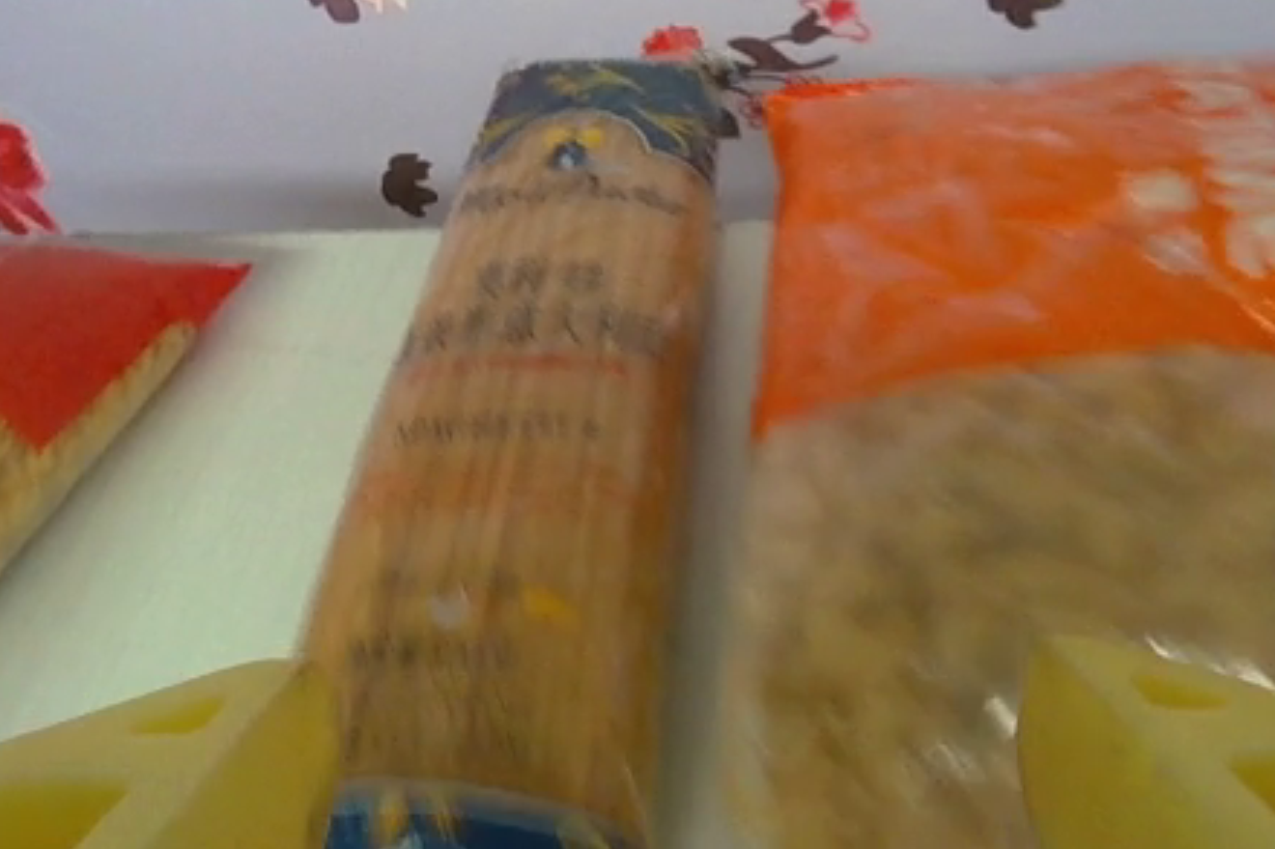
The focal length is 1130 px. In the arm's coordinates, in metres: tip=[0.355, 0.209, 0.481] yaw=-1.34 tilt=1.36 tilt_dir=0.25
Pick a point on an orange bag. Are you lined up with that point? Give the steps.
Orange bag: pixel (1082, 259)
Going straight down, the gripper lands: below the picture
Error right in the picture ≈ 0.077 m
Error up in the picture ≈ 0.127 m
Picture right, in the arm's axes = (cos(yaw), sin(yaw)) = (cos(-1.34), sin(-1.34)) = (0.229, -0.973)
Picture up, in the arm's axes = (-sin(yaw), cos(yaw)) = (0.973, 0.229)
Move = error right * picture right + error up * picture up = 0.077 * (0.229, -0.973) + 0.127 * (0.973, 0.229) = (0.141, -0.046) m
Goal = tip + move = (0.355, 0.209) + (0.141, -0.046) = (0.496, 0.163) m
Distance to move = sqrt(0.141^2 + (-0.046)^2) = 0.148 m
Lined up (within 0.02 m)? 0.148 >= 0.02, so no
